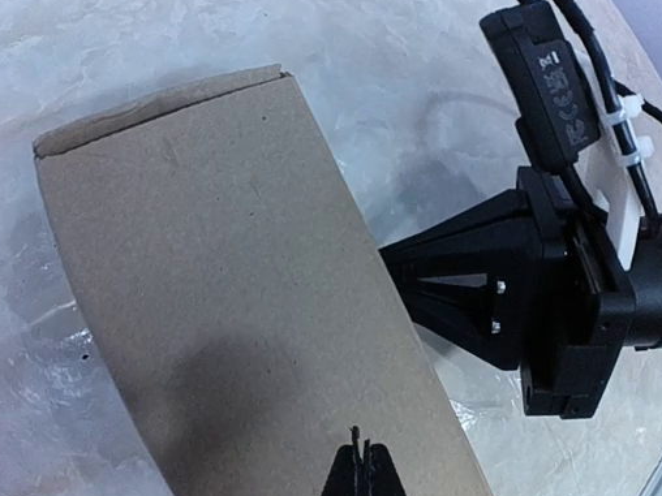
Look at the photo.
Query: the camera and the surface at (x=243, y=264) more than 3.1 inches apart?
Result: Yes.
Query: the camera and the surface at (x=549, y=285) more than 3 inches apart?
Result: Yes.
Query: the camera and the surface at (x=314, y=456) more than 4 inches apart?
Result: Yes.
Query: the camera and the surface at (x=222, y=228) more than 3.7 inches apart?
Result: Yes.
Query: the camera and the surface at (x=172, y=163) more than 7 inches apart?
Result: No.
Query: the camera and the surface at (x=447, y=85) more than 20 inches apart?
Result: No.
